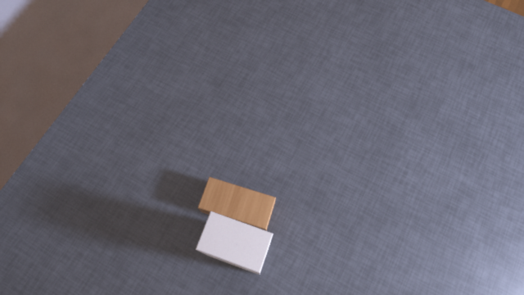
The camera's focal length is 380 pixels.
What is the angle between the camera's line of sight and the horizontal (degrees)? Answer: 71°
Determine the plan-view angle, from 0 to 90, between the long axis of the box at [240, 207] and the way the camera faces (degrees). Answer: 74°
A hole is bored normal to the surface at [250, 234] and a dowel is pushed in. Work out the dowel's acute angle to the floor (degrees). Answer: 90°
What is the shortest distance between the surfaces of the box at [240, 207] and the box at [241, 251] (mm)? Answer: 7 millimeters
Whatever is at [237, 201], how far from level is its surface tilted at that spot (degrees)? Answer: 0°
